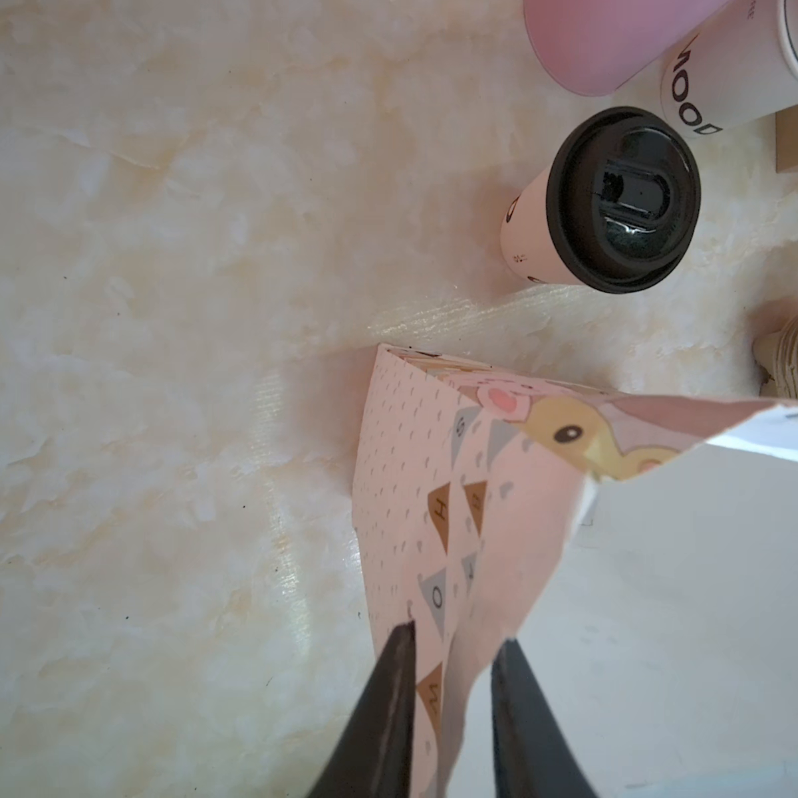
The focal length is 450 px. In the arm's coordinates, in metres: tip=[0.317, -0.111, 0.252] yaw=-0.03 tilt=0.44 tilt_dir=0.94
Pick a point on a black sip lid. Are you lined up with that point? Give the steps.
Black sip lid: pixel (624, 184)
Going straight down, the gripper lands at: (448, 647)
Gap right in the picture ≈ 0.123 m
Gap up in the picture ≈ 0.132 m
Picture right, in the arm's axes = (cos(yaw), sin(yaw)) = (cos(-0.03), sin(-0.03)) = (1.000, -0.030)
Picture up, in the arm's axes = (-sin(yaw), cos(yaw)) = (0.030, 1.000)
Move = gap right × picture right + gap up × picture up = 0.123 × (1.000, -0.030) + 0.132 × (0.030, 1.000) = (0.127, 0.128) m
New position = tip + move = (0.317, -0.111) + (0.127, 0.128) = (0.444, 0.017) m
Length of the move = √(0.127² + 0.128²) = 0.180 m
Lined up (within 0.02 m)? 0.180 ≥ 0.02, so no
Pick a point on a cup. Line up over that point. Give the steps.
Cup: pixel (775, 54)
Going straight down, the gripper lands at: (448, 647)
Gap right in the picture ≈ 0.238 m
Gap up in the picture ≈ 0.216 m
Picture right, in the arm's axes = (cos(yaw), sin(yaw)) = (cos(-0.03), sin(-0.03)) = (1.000, -0.030)
Picture up, in the arm's axes = (-sin(yaw), cos(yaw)) = (0.030, 1.000)
Move = gap right × picture right + gap up × picture up = 0.238 × (1.000, -0.030) + 0.216 × (0.030, 1.000) = (0.244, 0.209) m
New position = tip + move = (0.317, -0.111) + (0.244, 0.209) = (0.561, 0.098) m
Length of the move = √(0.244² + 0.209²) = 0.321 m
Lined up to begin with (within 0.02 m)? 0.321 ≥ 0.02, so no
